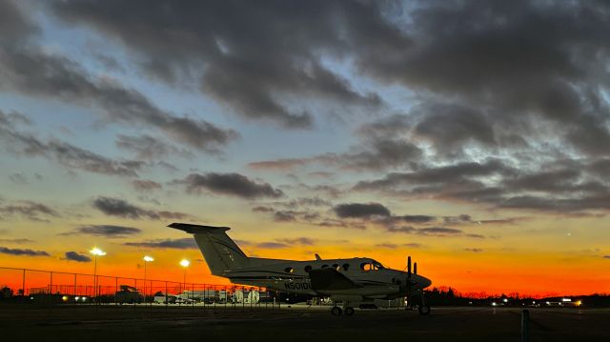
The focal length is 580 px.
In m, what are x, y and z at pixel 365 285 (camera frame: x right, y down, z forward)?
(4.62, 8.72, 44.47)

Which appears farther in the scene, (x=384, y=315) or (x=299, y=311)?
(x=299, y=311)

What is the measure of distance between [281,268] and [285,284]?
1.36m

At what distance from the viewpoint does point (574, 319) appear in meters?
40.6

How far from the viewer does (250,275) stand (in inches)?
1948

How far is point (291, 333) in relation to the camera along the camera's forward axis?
69.7 ft

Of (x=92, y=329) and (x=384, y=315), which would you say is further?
(x=384, y=315)

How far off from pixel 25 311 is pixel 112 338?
30.8 m

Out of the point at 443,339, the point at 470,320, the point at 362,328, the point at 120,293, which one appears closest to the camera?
the point at 443,339

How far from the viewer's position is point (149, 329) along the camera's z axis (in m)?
23.7

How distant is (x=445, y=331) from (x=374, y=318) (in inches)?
508

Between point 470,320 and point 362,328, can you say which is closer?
point 362,328

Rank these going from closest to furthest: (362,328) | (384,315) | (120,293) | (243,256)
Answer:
(362,328) < (384,315) < (243,256) < (120,293)

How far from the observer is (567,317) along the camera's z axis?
1751 inches

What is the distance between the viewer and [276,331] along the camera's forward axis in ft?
74.8

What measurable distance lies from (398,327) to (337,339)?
894cm

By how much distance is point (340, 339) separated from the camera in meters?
19.0

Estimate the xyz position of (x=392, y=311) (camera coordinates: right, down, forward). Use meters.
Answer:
(8.37, 13.53, 55.94)

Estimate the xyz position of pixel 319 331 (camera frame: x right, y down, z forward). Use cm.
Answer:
(58, 628, 2273)

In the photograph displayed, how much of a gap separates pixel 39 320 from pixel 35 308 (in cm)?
2530

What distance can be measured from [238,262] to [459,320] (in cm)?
2134

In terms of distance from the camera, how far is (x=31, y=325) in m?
25.8

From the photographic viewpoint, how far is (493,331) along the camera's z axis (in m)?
24.3
